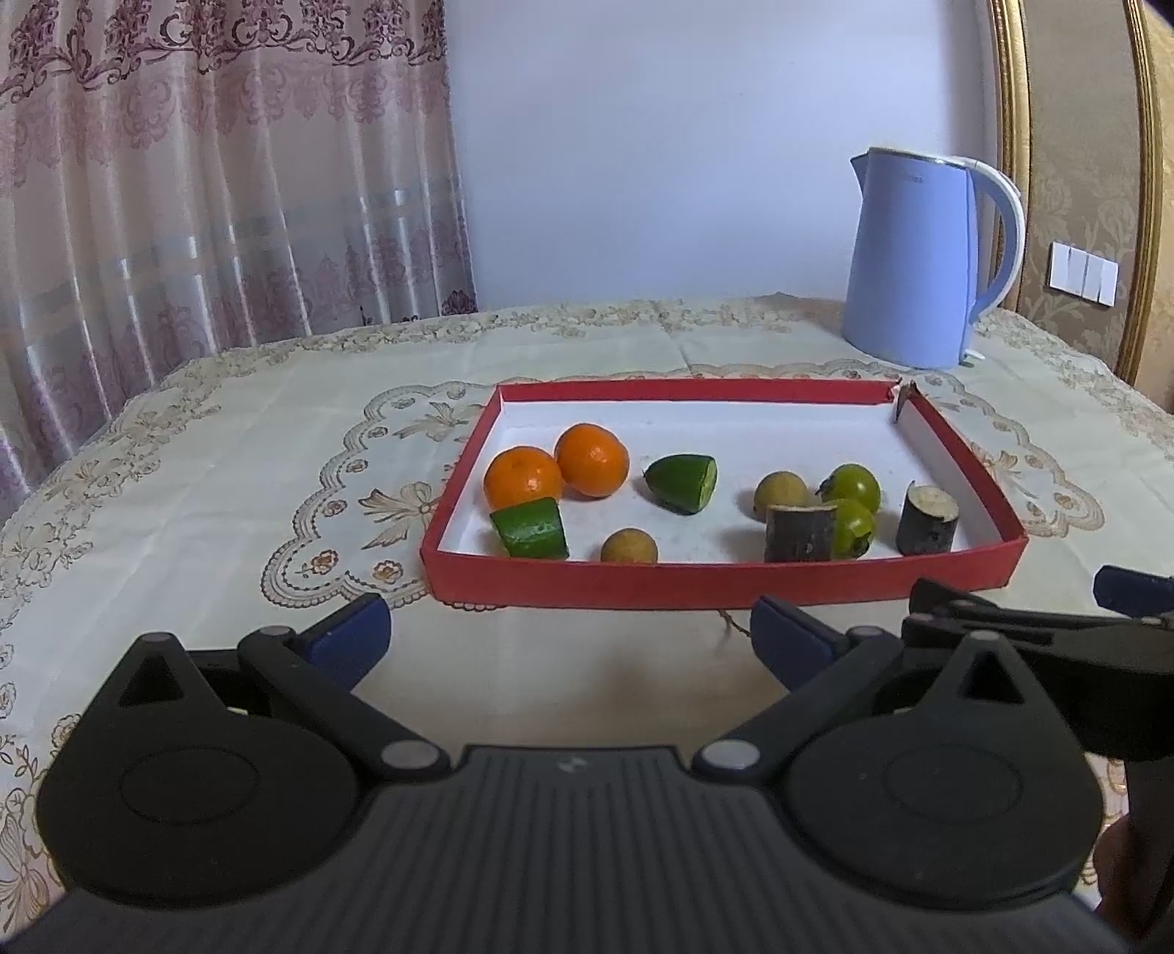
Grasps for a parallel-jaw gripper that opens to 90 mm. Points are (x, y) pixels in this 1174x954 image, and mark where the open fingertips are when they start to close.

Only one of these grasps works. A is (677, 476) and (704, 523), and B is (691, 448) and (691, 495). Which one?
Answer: A

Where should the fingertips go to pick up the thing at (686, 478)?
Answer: [[655, 514], [729, 487]]

